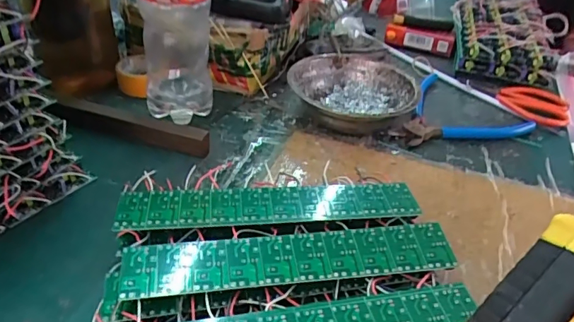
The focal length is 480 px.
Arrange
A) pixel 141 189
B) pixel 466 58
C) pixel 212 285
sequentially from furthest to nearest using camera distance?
pixel 466 58 > pixel 141 189 > pixel 212 285

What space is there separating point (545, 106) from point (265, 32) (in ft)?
1.054

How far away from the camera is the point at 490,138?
0.477 meters

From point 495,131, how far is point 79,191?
1.278 feet

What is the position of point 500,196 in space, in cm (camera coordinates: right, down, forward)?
(18.1, 3.0, 40.8)

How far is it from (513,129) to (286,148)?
9.17 inches

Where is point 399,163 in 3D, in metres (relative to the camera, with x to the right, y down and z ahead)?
(0.101, 0.002, 0.431)

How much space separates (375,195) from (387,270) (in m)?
0.065

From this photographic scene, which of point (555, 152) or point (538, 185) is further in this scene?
point (555, 152)

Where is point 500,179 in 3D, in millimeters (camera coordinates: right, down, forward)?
(191, 16, 430)

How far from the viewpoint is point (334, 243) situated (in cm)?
30.6

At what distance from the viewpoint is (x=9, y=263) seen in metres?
0.317

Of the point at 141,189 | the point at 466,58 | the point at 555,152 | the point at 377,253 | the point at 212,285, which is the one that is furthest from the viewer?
the point at 466,58

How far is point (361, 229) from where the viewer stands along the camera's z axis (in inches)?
12.35

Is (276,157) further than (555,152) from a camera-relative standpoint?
No

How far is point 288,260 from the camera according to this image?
0.962ft

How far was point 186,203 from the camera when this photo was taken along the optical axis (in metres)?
0.325

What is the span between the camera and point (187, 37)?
426mm

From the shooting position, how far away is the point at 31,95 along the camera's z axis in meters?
0.327

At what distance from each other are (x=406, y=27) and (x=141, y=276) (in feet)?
1.708

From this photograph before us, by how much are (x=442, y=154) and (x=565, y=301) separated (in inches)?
12.01

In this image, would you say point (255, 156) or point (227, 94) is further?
point (227, 94)

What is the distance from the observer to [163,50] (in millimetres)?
419
